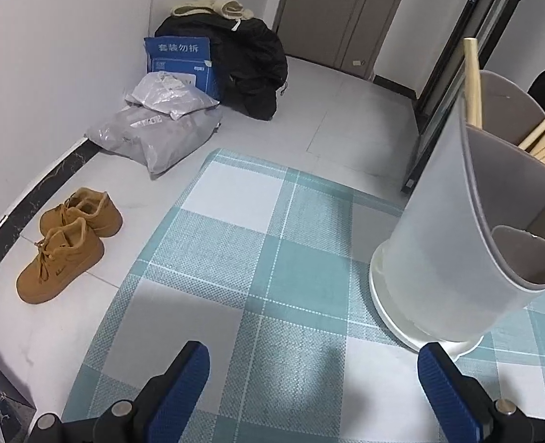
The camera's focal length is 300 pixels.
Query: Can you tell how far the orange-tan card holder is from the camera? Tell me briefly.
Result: I can't spot any orange-tan card holder.
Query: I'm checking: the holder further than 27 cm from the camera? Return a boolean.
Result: False
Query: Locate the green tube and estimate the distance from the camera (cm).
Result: I don't see any green tube in this image.
